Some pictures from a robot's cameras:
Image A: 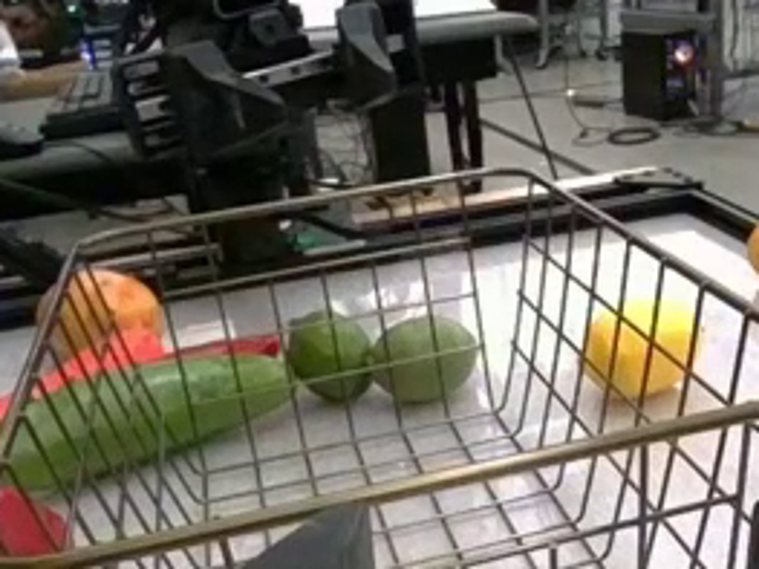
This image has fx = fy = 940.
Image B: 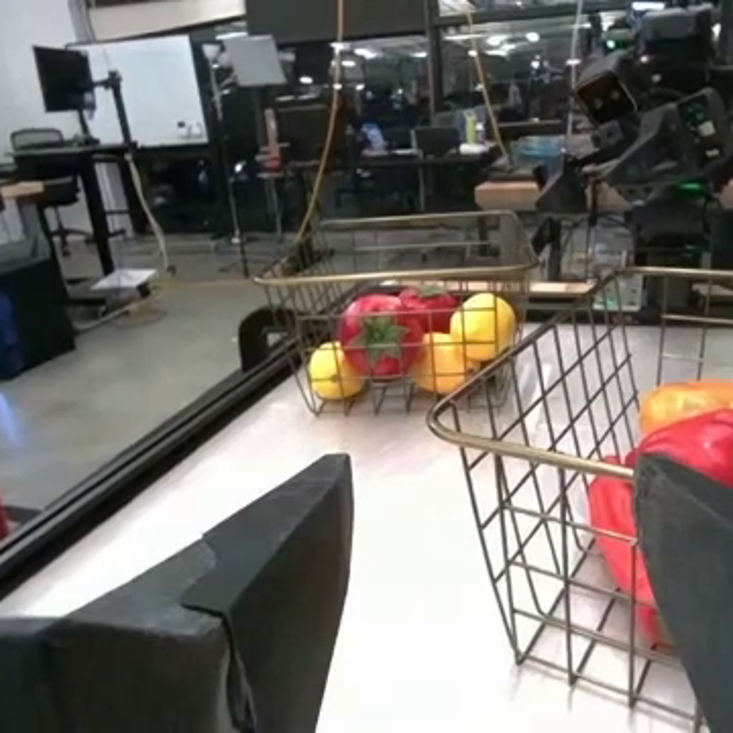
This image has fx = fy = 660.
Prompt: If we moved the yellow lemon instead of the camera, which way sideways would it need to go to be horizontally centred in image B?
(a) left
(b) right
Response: (a) left

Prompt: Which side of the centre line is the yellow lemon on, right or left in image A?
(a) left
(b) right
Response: (b) right

